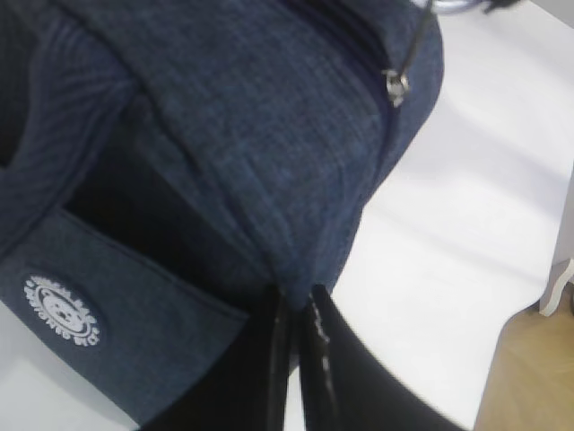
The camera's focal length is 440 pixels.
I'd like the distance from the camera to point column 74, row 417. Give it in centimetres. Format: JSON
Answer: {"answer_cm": 19.0}
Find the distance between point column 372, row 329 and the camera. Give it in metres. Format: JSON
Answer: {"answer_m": 0.256}
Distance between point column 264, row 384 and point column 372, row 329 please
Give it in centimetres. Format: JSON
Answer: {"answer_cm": 18.9}
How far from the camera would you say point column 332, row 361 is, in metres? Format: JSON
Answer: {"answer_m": 0.086}
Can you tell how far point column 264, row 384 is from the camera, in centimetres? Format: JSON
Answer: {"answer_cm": 8.0}
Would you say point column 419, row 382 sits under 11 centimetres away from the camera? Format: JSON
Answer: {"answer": false}
